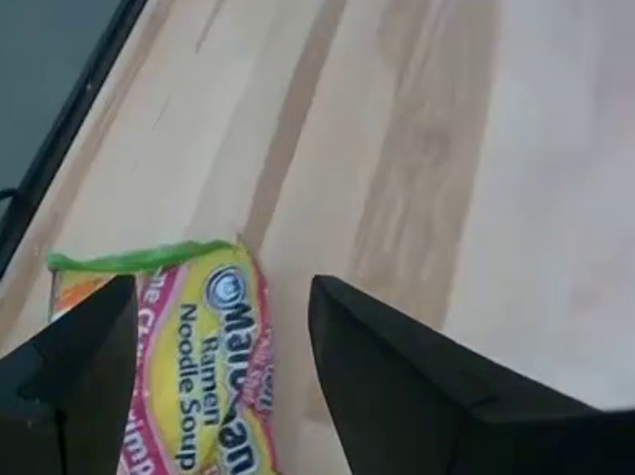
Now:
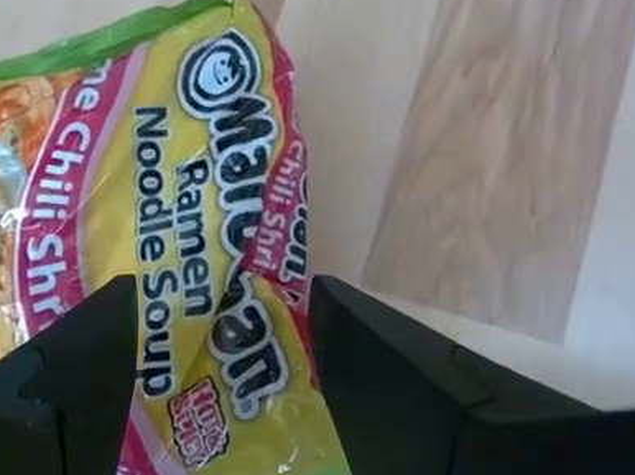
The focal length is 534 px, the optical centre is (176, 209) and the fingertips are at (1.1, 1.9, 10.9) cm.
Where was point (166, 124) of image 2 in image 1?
[197, 314]
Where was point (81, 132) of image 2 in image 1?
[148, 315]
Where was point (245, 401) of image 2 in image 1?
out of view
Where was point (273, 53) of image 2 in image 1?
[257, 277]
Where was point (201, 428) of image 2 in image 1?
out of view
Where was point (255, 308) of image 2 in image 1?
[242, 424]
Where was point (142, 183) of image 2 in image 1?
[181, 347]
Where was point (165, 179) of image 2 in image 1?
[194, 346]
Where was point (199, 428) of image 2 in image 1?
out of view
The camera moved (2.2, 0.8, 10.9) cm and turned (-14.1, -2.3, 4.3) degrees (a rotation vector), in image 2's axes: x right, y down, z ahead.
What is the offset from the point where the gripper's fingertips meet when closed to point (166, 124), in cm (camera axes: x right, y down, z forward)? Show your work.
In image 1: (197, 314)
Lens distortion: small
Corrected for the turn = (197, 314) rotated by (14.1, 2.3, -4.3) degrees = (221, 179)
Parallax in x = 221 - 166 = 55 px
Pixels from centre = 221 - 176 = 45 px
Depth = (focal length * move right - pixels from centre * move ahead) / parallax = (534 * 2.2 - 45 * 10.9) / 55 = (1174.8 - 490.5) / 55 = 684.3 / 55 = 12.4 cm
Right of the camera = (x - centre x) * depth / focal length = (166 - 176) * 12.4 / 534 = -0.2 cm
Down from the camera = (y - centre y) * depth / focal length = (124 - 209) * 12.4 / 534 = -2.0 cm
From the fingertips = (right, down, depth) - fingertips = (-0.2, -2.0, 12.4) - (1.1, 1.9, 10.9) = (-1.3, -3.9, 1.5) cm
Between the fingers? no
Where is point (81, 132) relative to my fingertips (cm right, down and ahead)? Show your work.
In image 1: (148, 315)
Lens distortion: small
Corrected for the turn = (148, 315) rotated by (14.1, 2.3, -4.3) degrees = (173, 183)
Parallax in x = 173 - 81 = 92 px
Pixels from centre = 173 - 176 = -3 px
Depth = (focal length * move right - pixels from centre * move ahead) / parallax = (534 * 2.2 - (-3) * 10.9) / 92 = (1174.8 - (-32.7)) / 92 = 1207.5 / 92 = 13.1 cm
Right of the camera = (x - centre x) * depth / focal length = (81 - 176) * 13.1 / 534 = -2.3 cm
Down from the camera = (y - centre y) * depth / focal length = (132 - 209) * 13.1 / 534 = -1.9 cm
From the fingertips = (right, down, depth) - fingertips = (-2.3, -1.9, 13.1) - (1.1, 1.9, 10.9) = (-3.4, -3.8, 2.2) cm
Between the fingers? no
